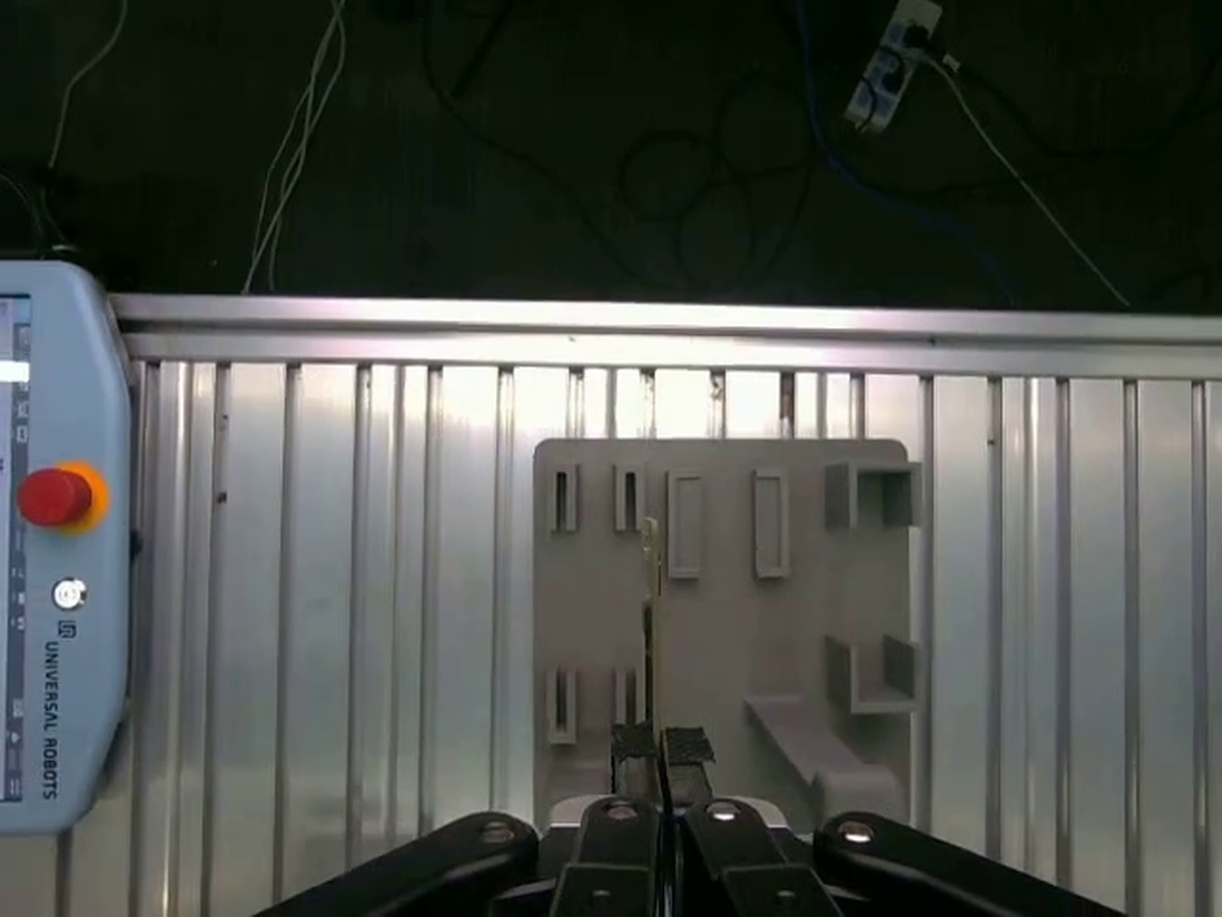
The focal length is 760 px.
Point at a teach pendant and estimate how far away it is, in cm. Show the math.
Position in the image: (56, 572)
Edge pixels: (65, 264), (65, 830)
Span in the image = 830 - 264 = 566 px
Physical span ~ 29.2 cm
Depth = focal length * physical span / span in the image = 760 * 29.2 / 566 = 39.2 cm
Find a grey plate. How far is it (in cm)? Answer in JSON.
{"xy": [716, 631], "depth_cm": 41.5}
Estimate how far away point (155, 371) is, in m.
0.429
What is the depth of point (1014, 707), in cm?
42.4
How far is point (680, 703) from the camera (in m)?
0.415
